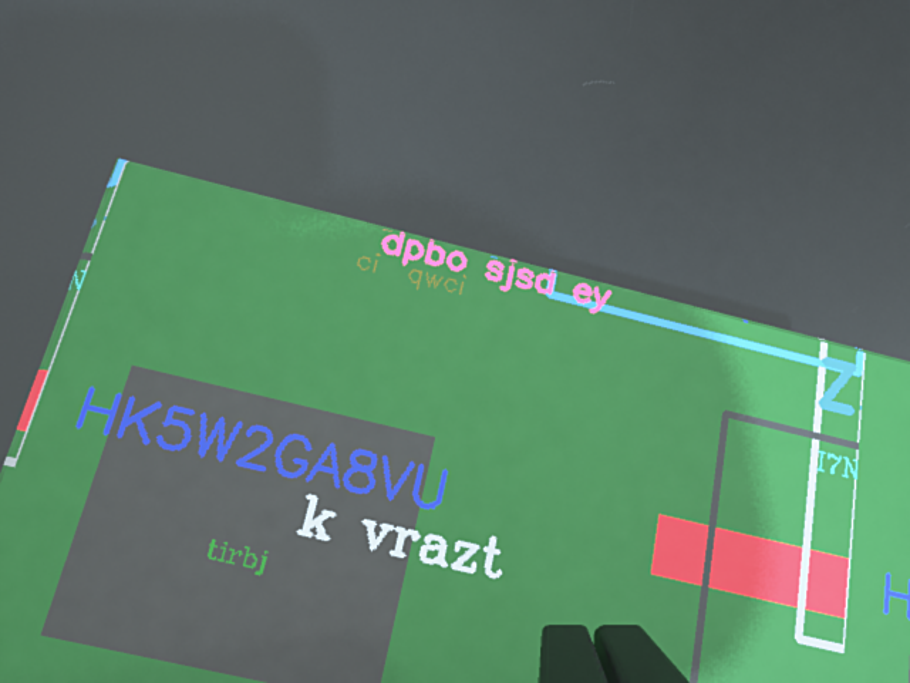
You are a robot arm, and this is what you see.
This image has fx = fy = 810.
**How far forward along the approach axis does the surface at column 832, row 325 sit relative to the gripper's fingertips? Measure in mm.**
97mm

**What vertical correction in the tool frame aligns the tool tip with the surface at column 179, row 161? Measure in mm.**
65mm up

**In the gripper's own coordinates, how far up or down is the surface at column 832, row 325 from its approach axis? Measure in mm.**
29mm up

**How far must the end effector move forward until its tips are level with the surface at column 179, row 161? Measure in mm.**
88mm

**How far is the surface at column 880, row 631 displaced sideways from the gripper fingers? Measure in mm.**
44mm right

